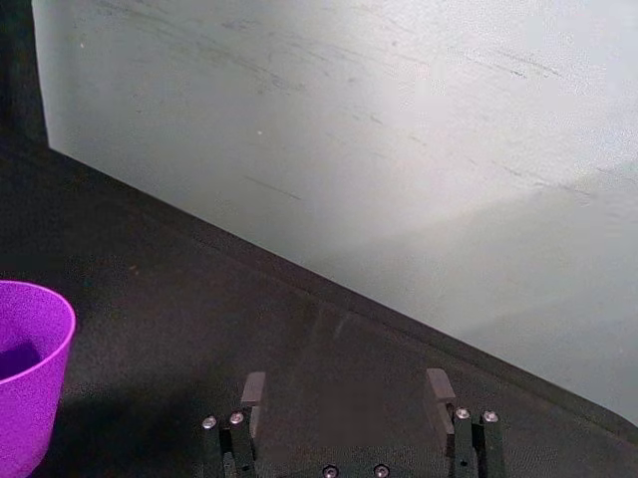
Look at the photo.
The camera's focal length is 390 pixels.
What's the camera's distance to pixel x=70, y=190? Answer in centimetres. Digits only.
42.4
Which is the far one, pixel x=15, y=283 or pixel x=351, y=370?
pixel x=351, y=370
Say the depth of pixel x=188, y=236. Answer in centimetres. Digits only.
41.6
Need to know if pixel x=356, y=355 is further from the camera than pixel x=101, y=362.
yes
